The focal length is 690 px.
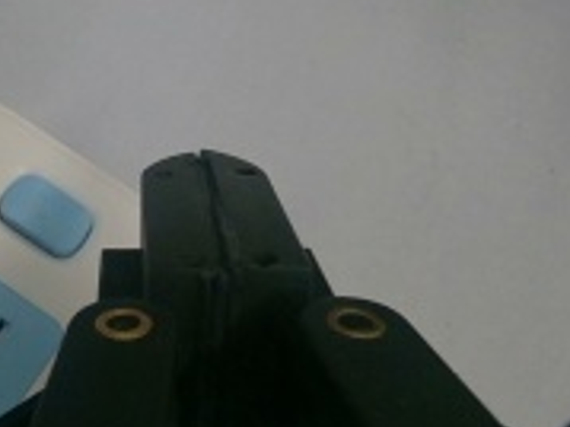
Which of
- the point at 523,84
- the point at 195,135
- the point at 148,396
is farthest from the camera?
the point at 523,84

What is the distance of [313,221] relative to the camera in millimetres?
190

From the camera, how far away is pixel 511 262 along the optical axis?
206mm

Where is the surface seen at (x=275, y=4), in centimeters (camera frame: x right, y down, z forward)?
(-0.3, -6.4, 21.2)

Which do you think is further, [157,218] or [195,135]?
[195,135]

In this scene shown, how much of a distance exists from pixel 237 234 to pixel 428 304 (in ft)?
0.385

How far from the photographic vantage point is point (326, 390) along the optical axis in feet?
0.215

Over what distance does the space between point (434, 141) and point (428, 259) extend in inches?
1.45

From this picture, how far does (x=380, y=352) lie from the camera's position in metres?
0.069

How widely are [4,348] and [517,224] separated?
14.7 centimetres

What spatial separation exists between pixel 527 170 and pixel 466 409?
170 mm

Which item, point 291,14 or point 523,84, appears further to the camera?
point 523,84

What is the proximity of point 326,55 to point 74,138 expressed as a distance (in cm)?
8.1

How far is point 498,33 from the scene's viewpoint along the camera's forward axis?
238 millimetres

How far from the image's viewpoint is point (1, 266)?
0.128m

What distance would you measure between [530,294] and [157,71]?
11.7 cm

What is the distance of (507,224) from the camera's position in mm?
210

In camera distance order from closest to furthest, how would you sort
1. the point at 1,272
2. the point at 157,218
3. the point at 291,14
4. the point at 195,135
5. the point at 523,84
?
the point at 157,218 < the point at 1,272 < the point at 195,135 < the point at 291,14 < the point at 523,84

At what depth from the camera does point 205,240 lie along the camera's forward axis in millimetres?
83

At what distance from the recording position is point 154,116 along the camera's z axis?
0.184 meters

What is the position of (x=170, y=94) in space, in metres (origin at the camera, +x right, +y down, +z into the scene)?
(-0.032, -0.033, 0.188)

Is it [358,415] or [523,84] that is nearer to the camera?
[358,415]

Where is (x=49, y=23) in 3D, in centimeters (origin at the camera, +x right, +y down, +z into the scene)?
(-6.6, -5.3, 18.3)
